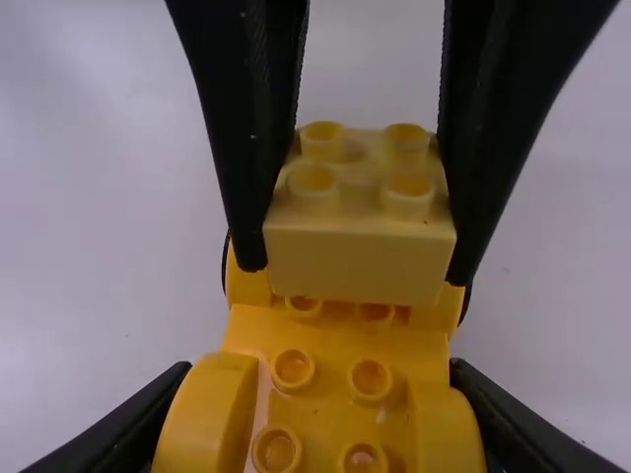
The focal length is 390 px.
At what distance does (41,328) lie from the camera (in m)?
0.122

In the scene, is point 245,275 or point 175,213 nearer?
point 245,275

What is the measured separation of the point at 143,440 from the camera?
68mm

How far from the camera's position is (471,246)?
6.6 centimetres

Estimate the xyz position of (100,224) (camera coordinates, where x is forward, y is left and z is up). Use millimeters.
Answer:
(143, 80, 6)

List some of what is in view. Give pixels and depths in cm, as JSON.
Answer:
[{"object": "rounded fenders", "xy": [212, 418], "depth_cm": 6.8}]

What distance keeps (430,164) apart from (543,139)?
10.3 centimetres

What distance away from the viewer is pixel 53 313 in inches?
4.89

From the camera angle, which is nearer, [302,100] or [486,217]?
[486,217]

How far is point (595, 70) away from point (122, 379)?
22.7cm

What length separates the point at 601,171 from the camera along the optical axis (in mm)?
140

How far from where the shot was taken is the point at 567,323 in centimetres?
10.8

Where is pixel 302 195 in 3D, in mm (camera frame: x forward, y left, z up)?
(68, 3, 8)

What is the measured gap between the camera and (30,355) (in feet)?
0.384

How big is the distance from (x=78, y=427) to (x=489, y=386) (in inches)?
4.28

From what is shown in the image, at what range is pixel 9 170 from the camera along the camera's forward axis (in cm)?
15.7

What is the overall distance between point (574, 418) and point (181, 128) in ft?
0.559

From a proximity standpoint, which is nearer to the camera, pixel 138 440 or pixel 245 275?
pixel 138 440
